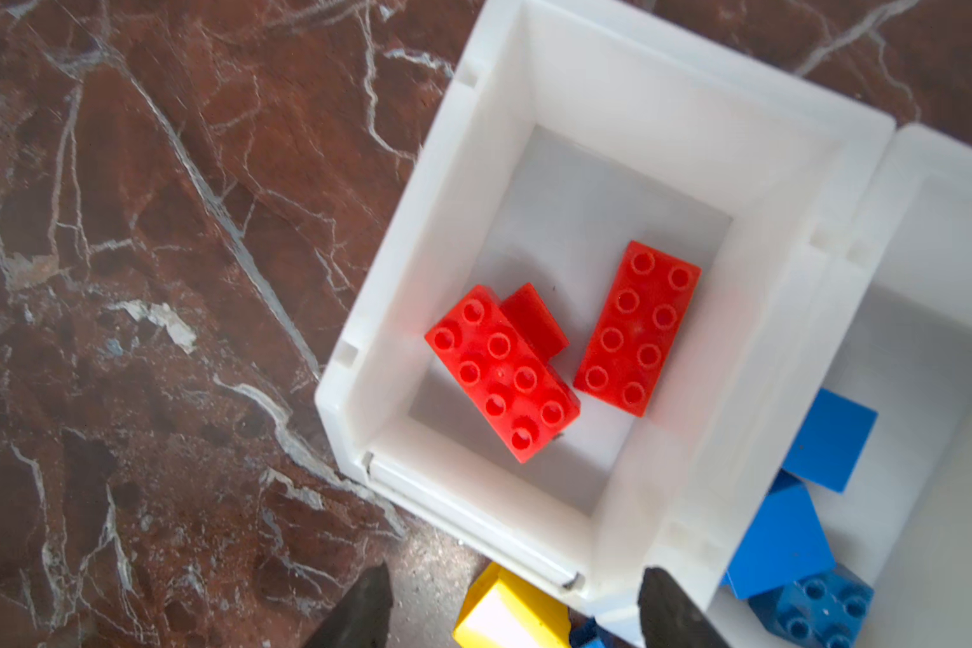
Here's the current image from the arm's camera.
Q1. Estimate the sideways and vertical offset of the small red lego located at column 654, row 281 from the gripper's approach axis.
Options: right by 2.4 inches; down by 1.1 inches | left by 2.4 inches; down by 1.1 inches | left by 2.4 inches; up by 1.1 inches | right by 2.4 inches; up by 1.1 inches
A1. right by 2.4 inches; up by 1.1 inches

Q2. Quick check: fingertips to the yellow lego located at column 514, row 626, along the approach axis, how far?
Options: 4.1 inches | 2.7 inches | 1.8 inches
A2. 1.8 inches

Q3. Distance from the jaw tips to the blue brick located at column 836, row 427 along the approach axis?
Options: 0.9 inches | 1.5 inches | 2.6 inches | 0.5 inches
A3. 2.6 inches

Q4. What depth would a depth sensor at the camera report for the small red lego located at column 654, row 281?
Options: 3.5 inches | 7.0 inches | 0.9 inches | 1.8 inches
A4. 7.0 inches

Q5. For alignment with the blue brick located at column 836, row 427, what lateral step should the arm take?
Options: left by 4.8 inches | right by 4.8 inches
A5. right by 4.8 inches

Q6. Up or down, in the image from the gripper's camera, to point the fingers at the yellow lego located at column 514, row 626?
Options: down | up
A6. down

